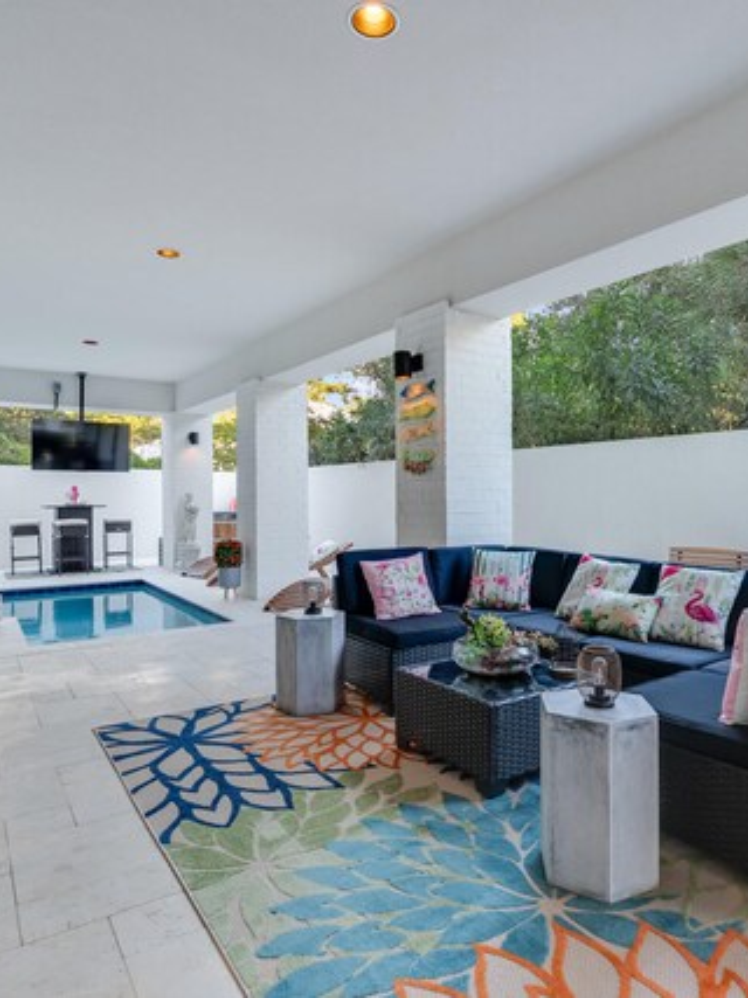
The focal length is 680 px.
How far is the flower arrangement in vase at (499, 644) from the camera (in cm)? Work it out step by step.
Edge pixels: (451, 650), (536, 650)
True size ≈ 38.1 cm
Size in the image = 536 − 451 = 85 px
Depth = focal length × true size ÷ size in the image = 680 × 38.1 ÷ 85 = 304.8 cm
